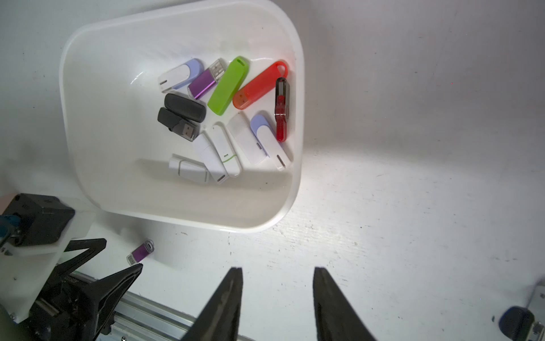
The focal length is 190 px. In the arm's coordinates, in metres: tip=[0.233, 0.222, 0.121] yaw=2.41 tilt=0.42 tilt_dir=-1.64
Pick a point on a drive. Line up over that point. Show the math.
Drive: pixel (140, 252)
Spot straight below the gripper: (302, 205)
Gap right in the picture ≈ -0.228 m
Gap up in the picture ≈ -0.084 m
Picture right, in the arm's axes = (cos(yaw), sin(yaw)) = (cos(2.41), sin(2.41)) = (-0.744, 0.668)
Picture up, in the arm's axes = (-sin(yaw), cos(yaw)) = (-0.668, -0.744)
Move = gap right × picture right + gap up × picture up = -0.228 × (-0.744, 0.668) + (-0.084) × (-0.668, -0.744) = (0.226, -0.090) m
Target = tip + move = (0.233, 0.222) + (0.226, -0.090) = (0.459, 0.132) m
Distance to move = √(0.226² + (-0.090)²) = 0.243 m
Lined up before the move (within 0.02 m)? 0.243 ≥ 0.02, so no
